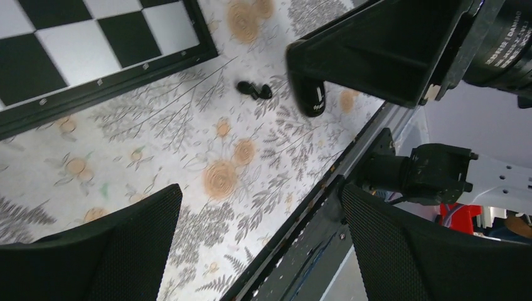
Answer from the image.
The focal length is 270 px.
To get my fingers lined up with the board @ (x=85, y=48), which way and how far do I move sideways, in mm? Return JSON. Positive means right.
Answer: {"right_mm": -121}
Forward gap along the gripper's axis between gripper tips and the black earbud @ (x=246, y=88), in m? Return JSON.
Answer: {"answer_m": 0.159}
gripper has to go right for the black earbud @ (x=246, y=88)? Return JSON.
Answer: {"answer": false}
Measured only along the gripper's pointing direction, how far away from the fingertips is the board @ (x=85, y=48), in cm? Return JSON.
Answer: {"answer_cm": 8.9}
